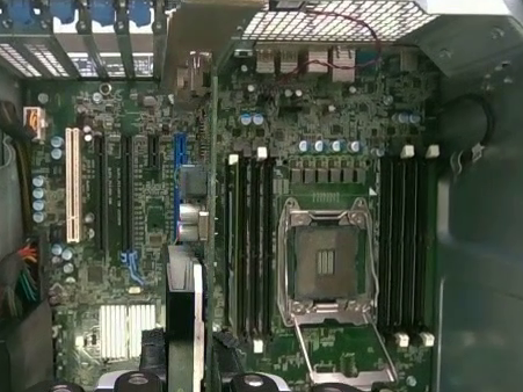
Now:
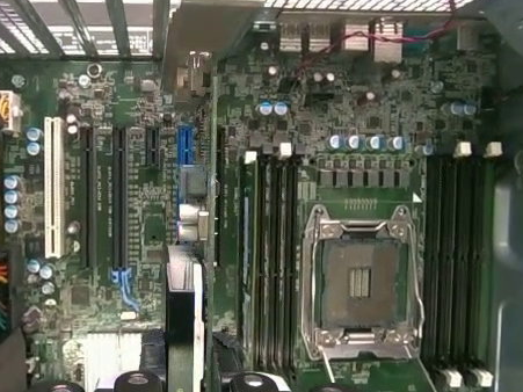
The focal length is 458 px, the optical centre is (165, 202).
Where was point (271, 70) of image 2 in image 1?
[250, 87]
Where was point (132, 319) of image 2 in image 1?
[138, 293]
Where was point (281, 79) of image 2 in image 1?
[258, 95]
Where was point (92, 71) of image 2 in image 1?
[103, 89]
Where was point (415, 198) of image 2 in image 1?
[371, 192]
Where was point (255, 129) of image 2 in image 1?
[238, 136]
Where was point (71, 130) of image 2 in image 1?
[87, 138]
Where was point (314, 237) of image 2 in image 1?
[287, 224]
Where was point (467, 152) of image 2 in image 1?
[411, 154]
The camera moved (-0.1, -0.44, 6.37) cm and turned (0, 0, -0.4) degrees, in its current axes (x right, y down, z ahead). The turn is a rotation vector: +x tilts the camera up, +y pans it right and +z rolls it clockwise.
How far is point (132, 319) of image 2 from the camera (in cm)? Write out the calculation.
Match in image 1: (138, 293)
Lens distortion: small
With the camera's turn undone = (138, 293) rotated by (0, 0, 0.4) degrees = (137, 293)
Disparity in y = 293 - 319 = -26 px
Pixels from centre = 293 - 202 = 91 px
Depth = (focal length · move down - pixels from centre · move ahead) / disparity = (458 · (-0.44) - 91 · 6.37) / (-26) = (-201.52 - 579.67) / (-26) = -781.19 / (-26) = 30.0 cm
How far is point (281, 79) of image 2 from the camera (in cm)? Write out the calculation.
Match in image 1: (258, 95)
Lens distortion: small
With the camera's turn undone = (258, 95) rotated by (0, 0, 0.4) degrees = (259, 96)
Disparity in x = 259 - 281 = -22 px
Pixels from centre = 259 - 165 = 94 px
Depth = (focal length · move right - pixels from centre · move ahead) / disparity = (458 · (-0.1) - 94 · 6.37) / (-22) = (-45.8 - 598.78) / (-22) = -644.58 / (-22) = 29.3 cm
